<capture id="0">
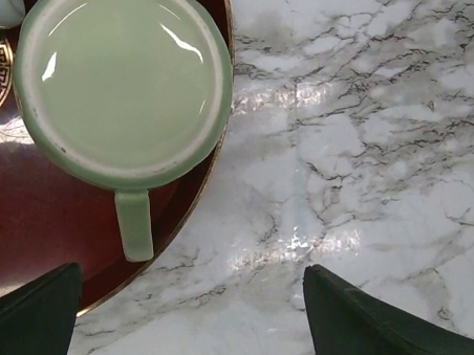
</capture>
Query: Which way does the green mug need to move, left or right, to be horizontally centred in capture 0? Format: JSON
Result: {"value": "right"}
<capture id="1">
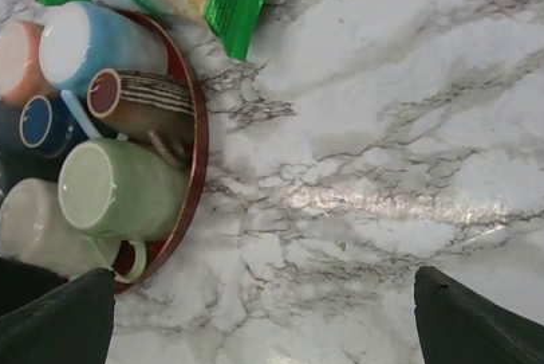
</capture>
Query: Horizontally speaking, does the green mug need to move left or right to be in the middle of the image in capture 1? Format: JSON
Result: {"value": "right"}
